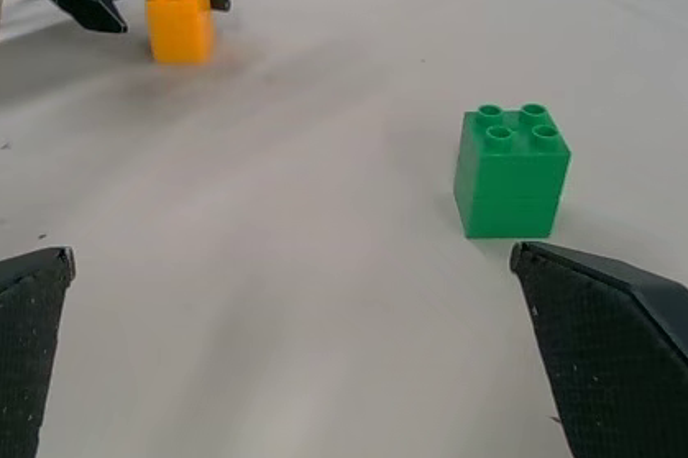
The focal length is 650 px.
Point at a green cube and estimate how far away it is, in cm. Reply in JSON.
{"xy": [514, 155], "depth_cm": 22.3}
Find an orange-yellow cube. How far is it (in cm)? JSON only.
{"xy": [179, 4], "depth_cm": 35.7}
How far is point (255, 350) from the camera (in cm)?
20.7
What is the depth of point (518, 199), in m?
0.233
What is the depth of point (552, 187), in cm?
22.9
